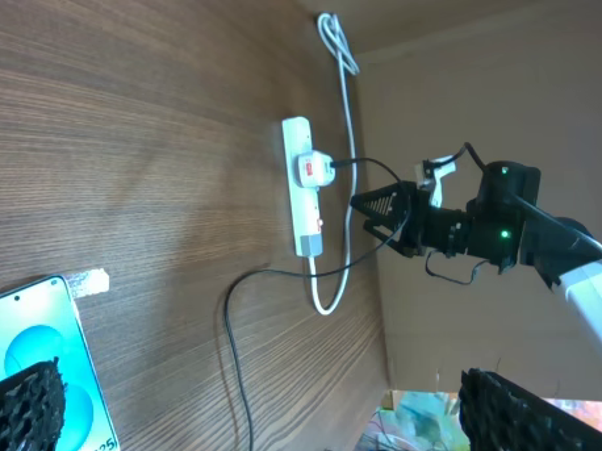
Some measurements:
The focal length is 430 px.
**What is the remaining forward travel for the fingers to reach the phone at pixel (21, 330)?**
~13.8 cm

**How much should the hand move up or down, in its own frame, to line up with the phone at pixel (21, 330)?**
9.4 cm down

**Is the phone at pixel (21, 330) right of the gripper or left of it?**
left

